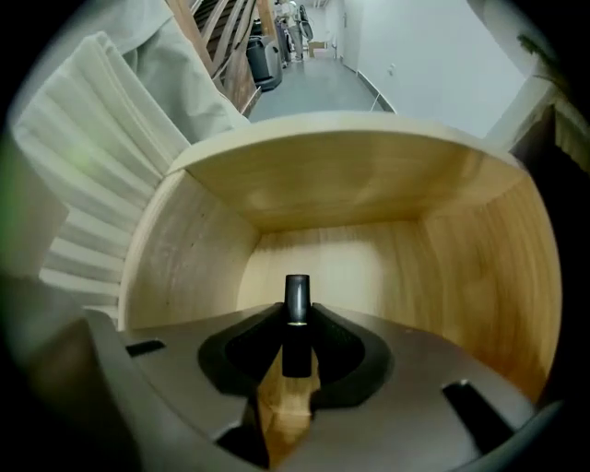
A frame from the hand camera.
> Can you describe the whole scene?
A grey and black gripper is positioned over an open, light wooden container, with a small black cylinder between its jaws. Pale pleated fabric hangs on the left. Beyond the container, a corridor with a grey floor and white walls leads away, with various items along its left side.
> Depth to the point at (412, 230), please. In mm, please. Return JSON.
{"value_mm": 120}
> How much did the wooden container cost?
Can't tell from the photo
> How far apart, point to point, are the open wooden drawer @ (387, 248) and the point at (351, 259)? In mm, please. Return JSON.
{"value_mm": 38}
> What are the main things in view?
Gripper, small black cylinder, wooden container, pale pleated fabric, hallway
